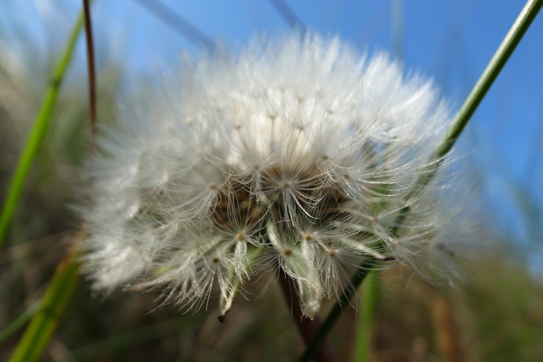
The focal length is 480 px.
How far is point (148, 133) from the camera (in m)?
0.056
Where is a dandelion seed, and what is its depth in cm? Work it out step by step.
Position in the image: (269, 172)
Endpoints: (88, 219), (446, 126)
Apparent size = √((446 - 88)² + (219 - 126)²) = 370 px
Real size ≈ 3.8 cm
Distance from the camera = focal length · real size / apparent size = 480 · 3.8 / 370 = 4.9 cm
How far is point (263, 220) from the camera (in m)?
0.047
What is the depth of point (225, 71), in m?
0.058
